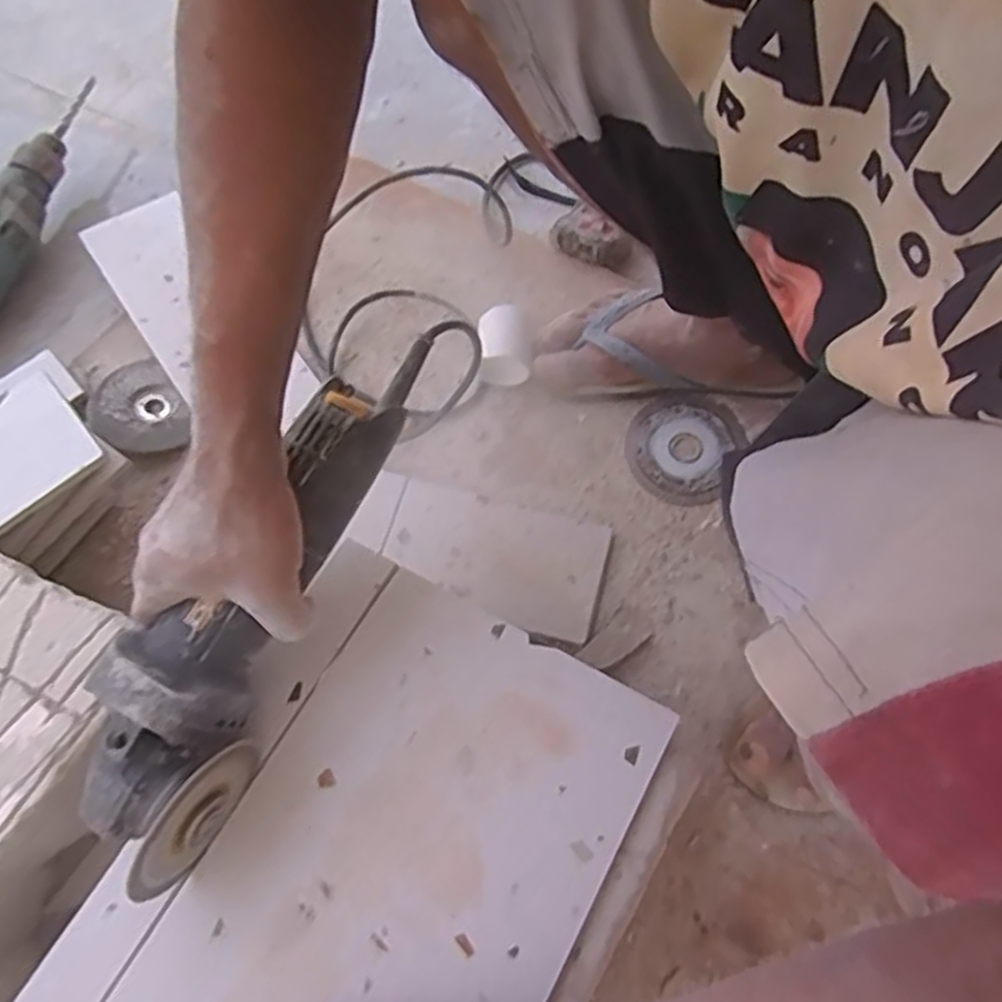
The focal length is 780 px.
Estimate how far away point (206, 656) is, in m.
0.408
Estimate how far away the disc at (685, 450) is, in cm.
66.2
